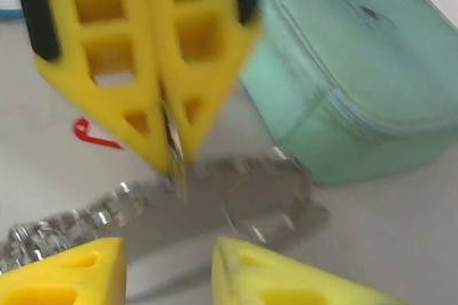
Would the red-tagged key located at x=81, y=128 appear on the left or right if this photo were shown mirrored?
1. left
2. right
2

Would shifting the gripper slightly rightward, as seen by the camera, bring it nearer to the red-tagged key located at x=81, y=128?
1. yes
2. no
2

